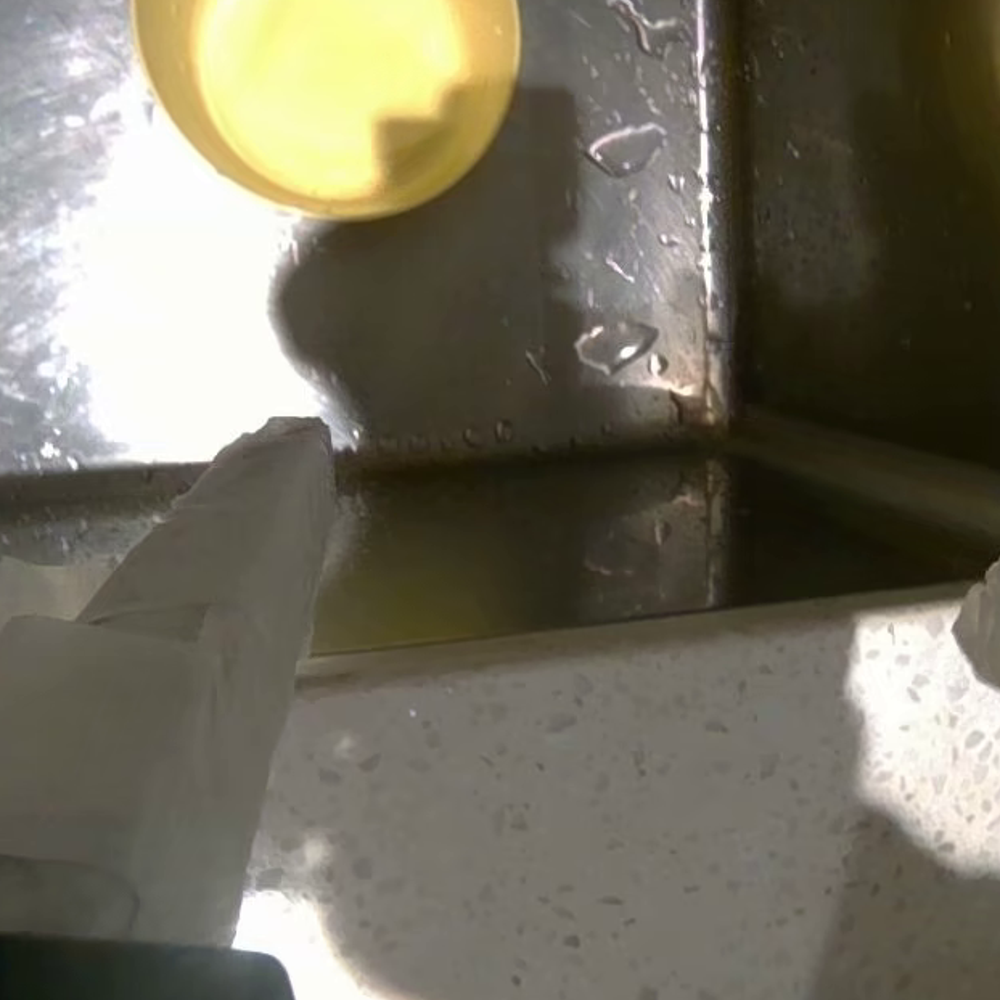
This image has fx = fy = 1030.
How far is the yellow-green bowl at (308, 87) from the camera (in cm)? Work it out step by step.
Actual span: about 12.5 cm
Opposite edges: (151, 87), (515, 87)
Span in the image = 515 - 151 = 364 px
Depth = focal length * actual span / span in the image = 1030 * 12.5 / 364 = 35.4 cm
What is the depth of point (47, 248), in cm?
36.4
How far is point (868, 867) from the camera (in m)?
0.223
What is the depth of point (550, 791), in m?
0.203
